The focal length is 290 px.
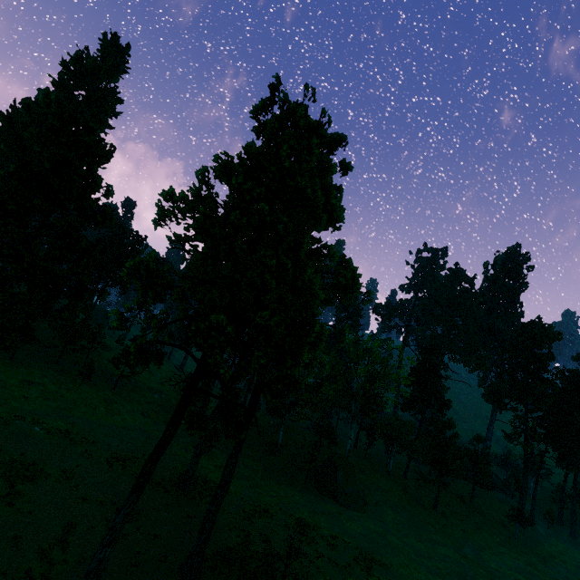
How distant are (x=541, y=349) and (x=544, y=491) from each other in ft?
134

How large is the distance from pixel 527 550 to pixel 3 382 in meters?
73.0

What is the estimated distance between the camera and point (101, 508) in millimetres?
22125

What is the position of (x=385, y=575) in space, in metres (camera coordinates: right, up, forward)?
(8.88, -26.46, 26.92)

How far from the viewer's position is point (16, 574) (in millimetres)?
15258

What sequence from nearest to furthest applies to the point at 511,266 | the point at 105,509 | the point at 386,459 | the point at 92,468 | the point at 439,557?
1. the point at 105,509
2. the point at 92,468
3. the point at 439,557
4. the point at 386,459
5. the point at 511,266

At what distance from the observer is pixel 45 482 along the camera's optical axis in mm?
22234

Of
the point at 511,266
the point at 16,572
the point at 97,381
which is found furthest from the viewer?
the point at 511,266

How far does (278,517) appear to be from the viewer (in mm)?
30312

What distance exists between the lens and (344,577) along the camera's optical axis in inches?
968

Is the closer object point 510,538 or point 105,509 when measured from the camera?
point 105,509

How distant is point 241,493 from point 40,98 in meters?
69.6

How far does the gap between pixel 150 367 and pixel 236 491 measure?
4155 cm

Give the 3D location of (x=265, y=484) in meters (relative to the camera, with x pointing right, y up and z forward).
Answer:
(-3.19, -25.85, 38.56)

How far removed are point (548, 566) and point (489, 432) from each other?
103ft

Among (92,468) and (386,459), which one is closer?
(92,468)

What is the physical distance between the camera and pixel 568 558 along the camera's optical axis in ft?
145

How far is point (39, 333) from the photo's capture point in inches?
1895

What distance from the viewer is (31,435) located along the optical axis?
87.8 feet

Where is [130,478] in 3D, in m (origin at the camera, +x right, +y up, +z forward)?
(-14.63, -17.38, 26.67)

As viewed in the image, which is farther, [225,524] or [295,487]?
[295,487]

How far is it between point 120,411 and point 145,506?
57.3 feet

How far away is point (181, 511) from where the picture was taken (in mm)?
25562
